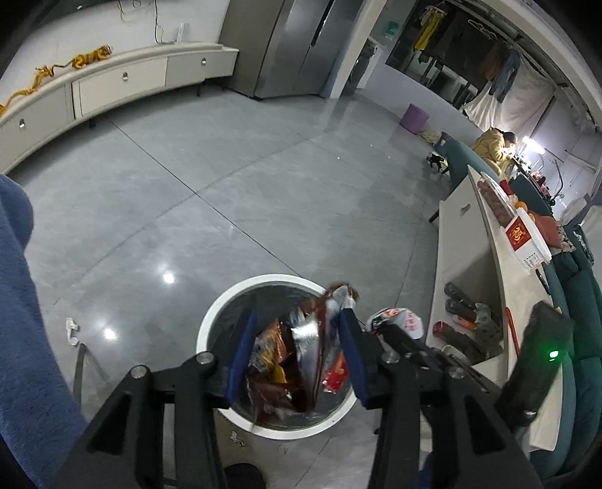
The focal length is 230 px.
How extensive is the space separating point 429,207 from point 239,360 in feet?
5.01

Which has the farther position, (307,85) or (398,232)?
(307,85)

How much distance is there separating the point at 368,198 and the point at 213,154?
751mm

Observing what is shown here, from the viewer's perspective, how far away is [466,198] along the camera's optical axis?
79.7cm

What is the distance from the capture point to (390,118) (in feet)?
8.40

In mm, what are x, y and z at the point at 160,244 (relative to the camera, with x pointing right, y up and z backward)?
(-407, 26, -595)

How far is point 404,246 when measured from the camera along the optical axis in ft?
3.12

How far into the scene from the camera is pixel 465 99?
2150 millimetres

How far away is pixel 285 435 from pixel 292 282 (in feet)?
0.76

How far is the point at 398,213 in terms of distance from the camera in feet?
3.60

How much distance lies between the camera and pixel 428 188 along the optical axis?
4.866 feet

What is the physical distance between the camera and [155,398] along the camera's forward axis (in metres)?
0.06

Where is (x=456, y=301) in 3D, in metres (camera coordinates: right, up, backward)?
(0.519, -0.156, -0.620)

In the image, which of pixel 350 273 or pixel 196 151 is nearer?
pixel 350 273

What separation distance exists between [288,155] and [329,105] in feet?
4.27

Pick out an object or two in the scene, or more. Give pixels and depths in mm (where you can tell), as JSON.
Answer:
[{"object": "white counter", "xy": [470, 263], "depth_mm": 582}, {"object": "yellow jacket", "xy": [493, 145]}, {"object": "white round trash bin", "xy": [211, 320], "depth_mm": 285}]

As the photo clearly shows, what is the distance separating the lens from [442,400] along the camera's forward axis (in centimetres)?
5.5

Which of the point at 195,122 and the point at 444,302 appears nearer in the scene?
the point at 444,302
